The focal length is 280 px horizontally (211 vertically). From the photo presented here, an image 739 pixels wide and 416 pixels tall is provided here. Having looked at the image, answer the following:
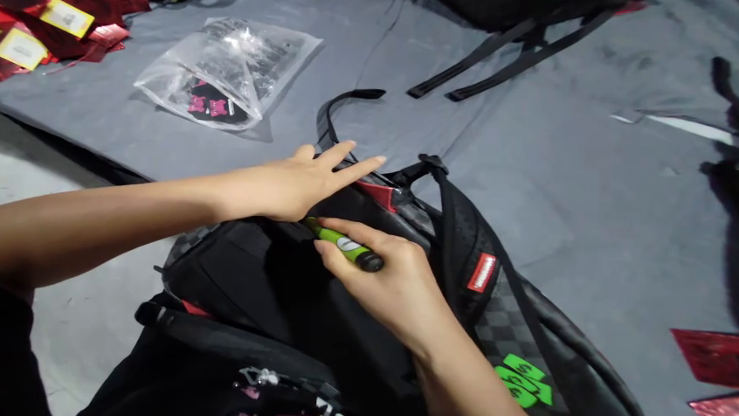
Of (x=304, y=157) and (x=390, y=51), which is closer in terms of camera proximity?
(x=304, y=157)

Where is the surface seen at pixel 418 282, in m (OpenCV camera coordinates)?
(0.029, 0.070, 0.240)

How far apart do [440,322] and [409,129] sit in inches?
16.15

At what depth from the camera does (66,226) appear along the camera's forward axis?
11.8 cm

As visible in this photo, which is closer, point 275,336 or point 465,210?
point 465,210

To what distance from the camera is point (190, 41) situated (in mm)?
322

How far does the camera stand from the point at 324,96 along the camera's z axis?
0.490 metres

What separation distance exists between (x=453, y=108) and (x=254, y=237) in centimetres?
49.1

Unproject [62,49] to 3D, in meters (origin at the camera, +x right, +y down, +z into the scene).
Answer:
(-0.560, -0.407, 0.312)

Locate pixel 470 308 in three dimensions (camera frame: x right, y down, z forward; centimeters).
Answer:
(8.1, 12.1, 33.5)

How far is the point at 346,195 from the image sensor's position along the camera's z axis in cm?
31.7

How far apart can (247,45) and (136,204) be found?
0.457m

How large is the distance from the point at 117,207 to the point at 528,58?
0.842 meters

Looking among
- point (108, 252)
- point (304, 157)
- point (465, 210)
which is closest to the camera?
point (108, 252)

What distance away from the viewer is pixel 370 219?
329 millimetres

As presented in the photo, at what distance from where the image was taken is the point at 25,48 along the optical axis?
26.8 centimetres

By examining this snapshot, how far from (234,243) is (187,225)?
0.135 m

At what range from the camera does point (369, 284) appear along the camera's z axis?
237mm

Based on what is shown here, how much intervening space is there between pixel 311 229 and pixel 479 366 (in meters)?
0.165

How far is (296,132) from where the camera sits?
44.8 centimetres

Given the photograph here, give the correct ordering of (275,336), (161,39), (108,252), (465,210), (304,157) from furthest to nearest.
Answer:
(161,39) → (275,336) → (465,210) → (304,157) → (108,252)

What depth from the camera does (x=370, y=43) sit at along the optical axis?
1.916 feet

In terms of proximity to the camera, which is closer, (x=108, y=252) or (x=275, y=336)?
(x=108, y=252)
